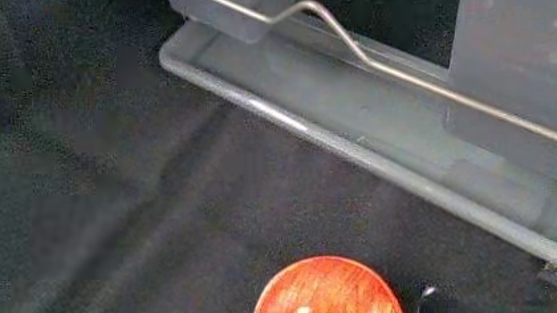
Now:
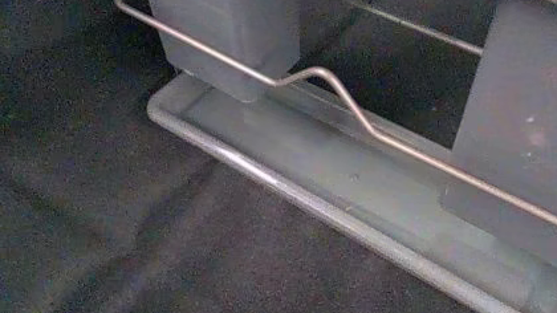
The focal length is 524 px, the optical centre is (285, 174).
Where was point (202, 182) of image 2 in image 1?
[217, 125]
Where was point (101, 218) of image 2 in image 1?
[124, 166]
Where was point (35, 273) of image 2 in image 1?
[69, 222]
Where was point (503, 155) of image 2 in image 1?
[497, 73]
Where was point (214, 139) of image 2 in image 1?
[226, 83]
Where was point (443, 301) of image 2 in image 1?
[455, 224]
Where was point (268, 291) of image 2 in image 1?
[285, 224]
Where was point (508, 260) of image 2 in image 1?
[518, 180]
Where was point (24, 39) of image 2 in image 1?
[37, 0]
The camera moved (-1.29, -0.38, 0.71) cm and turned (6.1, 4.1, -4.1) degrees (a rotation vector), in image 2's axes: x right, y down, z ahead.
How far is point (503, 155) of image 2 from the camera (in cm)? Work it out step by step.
In image 1: (497, 73)
Lens distortion: small
Without the rotation = (497, 73) rotated by (-6.1, -4.1, 4.1) degrees = (457, 145)
Disparity in x = 457 - 503 = -46 px
Pixels from centre = 457 - 285 = 172 px
Depth = (focal length × move right - pixels from centre × move ahead) / disparity = (524 × (-1.29) - 172 × 0.71) / (-46) = (-675.96 - 122.12) / (-46) = -798.08 / (-46) = 17.3 cm
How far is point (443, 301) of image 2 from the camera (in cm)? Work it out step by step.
In image 1: (455, 224)
Lens distortion: small
Without the rotation = (455, 224) rotated by (-6.1, -4.1, 4.1) degrees = (411, 290)
Disparity in x = 411 - 443 = -32 px
Pixels from centre = 411 - 285 = 126 px
Depth = (focal length × move right - pixels from centre × move ahead) / disparity = (524 × (-1.29) - 126 × 0.71) / (-32) = (-675.96 - 89.46) / (-32) = -765.42 / (-32) = 23.9 cm
